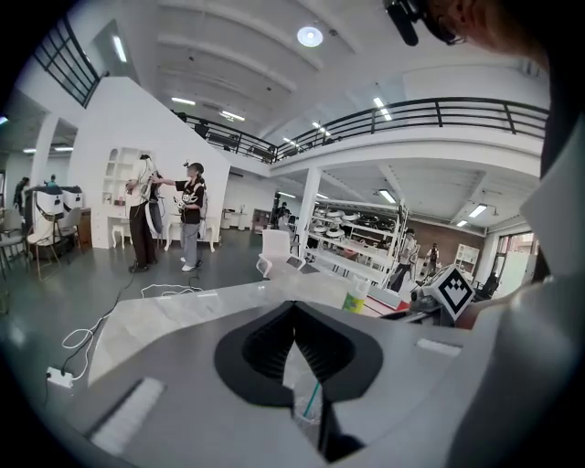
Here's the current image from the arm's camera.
| front-most of point 245,158, point 175,220 | point 175,220 |
| camera-to-point 193,161 distance | 2.3 m |
| point 297,146 depth (from camera) | 4.3 m |
| 3D distance between point 214,256 and point 175,220 | 1.0 m |
| depth reading for point 214,256 | 2.6 m |
| depth at point 177,250 | 2.3 m |
| camera depth of point 373,218 | 2.4 m |
